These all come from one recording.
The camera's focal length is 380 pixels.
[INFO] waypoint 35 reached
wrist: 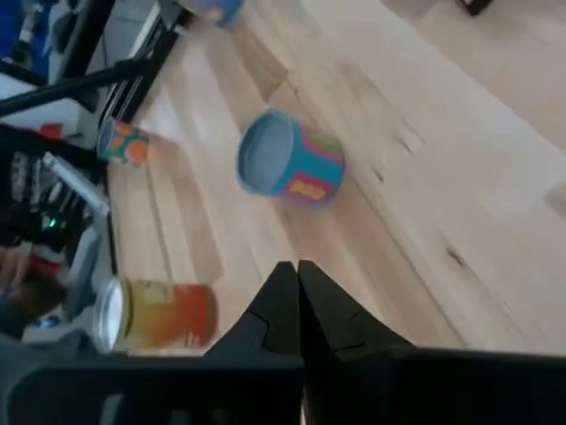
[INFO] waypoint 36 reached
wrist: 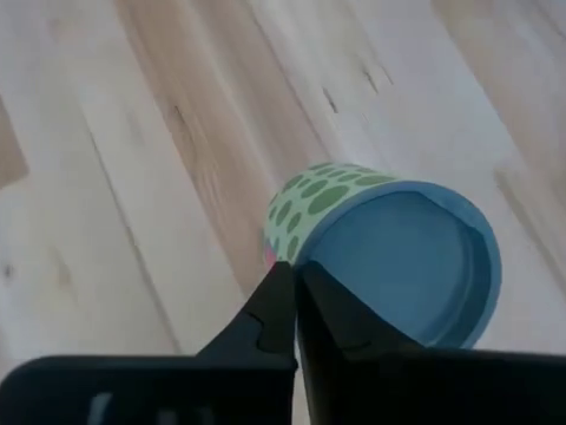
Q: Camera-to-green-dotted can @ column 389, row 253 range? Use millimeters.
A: About 125 mm from the camera.
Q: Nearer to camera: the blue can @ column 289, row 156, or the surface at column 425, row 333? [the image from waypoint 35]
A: It's the surface at column 425, row 333.
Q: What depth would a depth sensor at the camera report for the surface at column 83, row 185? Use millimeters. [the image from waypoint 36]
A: Its depth is about 223 mm.
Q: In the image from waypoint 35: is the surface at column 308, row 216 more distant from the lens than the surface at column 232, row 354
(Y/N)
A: Y.
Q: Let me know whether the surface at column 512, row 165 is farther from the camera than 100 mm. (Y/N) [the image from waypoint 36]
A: Y.
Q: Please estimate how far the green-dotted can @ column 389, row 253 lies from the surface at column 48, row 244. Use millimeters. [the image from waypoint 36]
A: They're about 196 mm apart.
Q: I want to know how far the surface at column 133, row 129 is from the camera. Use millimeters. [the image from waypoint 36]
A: The depth is 228 mm.
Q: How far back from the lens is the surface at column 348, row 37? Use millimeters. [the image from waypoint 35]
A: Depth: 333 mm.
